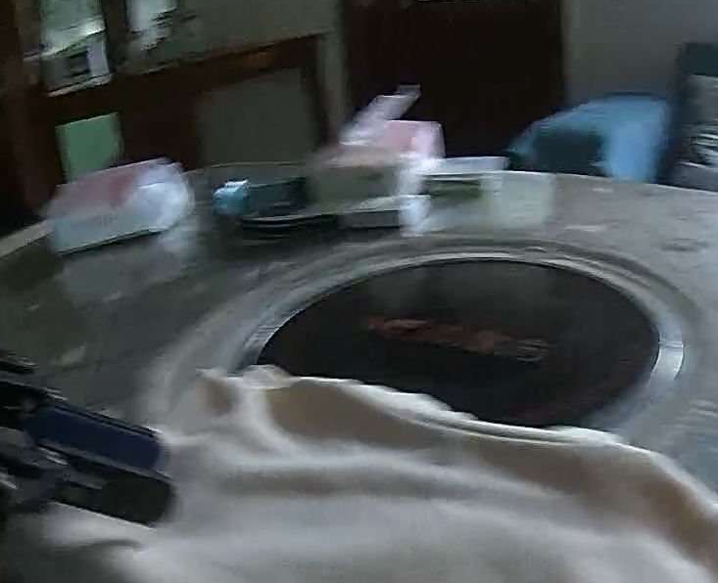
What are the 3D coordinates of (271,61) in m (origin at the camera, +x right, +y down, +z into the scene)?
(-0.331, -0.836, 2.522)

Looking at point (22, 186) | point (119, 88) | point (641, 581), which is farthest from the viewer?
point (22, 186)

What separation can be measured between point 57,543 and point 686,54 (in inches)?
82.58

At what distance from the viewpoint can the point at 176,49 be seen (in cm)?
275.4

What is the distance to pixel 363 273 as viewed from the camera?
50.3 cm

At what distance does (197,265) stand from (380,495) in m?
0.374

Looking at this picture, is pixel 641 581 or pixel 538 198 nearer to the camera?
pixel 641 581

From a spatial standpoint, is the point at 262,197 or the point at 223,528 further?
the point at 262,197

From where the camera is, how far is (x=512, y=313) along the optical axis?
415 millimetres

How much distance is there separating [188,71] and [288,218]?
2.085 metres

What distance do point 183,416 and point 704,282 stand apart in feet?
1.035

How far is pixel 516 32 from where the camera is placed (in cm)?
240.2

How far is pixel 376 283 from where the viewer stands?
0.487 meters

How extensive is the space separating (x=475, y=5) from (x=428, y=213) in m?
2.145

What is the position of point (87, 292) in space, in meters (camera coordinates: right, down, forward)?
(-0.225, -0.008, 0.577)

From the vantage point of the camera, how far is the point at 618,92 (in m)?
2.100

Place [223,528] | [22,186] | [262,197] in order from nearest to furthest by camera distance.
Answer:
1. [223,528]
2. [262,197]
3. [22,186]

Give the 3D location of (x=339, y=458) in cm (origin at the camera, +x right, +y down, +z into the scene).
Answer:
(-0.8, 6.1, 26.5)

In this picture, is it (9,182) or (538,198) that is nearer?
(538,198)

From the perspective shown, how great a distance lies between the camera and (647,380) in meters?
0.325

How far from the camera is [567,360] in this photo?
35.5 centimetres

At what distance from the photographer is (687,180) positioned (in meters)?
1.638

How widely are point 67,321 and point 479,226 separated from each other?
32.2 cm
